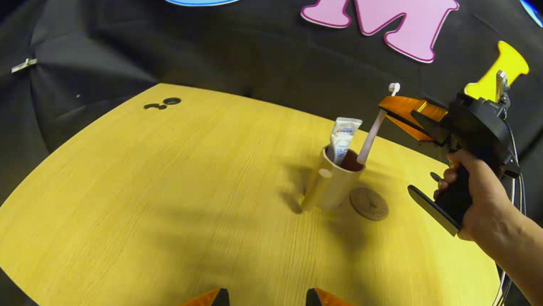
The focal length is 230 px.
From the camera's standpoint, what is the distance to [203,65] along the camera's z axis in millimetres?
640

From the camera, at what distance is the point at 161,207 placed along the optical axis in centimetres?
31.3

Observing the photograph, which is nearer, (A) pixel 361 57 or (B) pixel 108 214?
(B) pixel 108 214

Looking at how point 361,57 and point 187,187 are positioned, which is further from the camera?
point 361,57

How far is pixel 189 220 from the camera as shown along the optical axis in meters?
0.30

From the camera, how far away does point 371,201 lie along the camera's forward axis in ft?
1.37

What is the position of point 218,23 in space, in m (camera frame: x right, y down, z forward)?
(-0.140, -0.408, 0.522)

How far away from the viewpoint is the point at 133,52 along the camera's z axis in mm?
597

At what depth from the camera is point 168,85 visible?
712 millimetres

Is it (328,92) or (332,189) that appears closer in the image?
(332,189)

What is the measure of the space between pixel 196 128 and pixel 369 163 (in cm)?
43.0

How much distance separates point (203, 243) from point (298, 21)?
0.58 m

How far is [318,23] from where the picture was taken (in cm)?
48.4

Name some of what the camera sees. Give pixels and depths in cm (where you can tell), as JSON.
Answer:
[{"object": "slim toothbrush", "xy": [374, 128]}, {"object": "cup", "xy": [331, 182]}, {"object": "round coaster", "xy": [370, 204], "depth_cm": 41.2}, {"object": "toothpaste", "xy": [343, 137], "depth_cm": 34.4}]

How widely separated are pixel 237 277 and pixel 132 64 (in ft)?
2.58

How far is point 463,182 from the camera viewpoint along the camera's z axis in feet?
0.59

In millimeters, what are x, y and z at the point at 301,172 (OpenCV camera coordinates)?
(60, 42, 456)

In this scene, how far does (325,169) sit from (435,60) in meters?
0.50
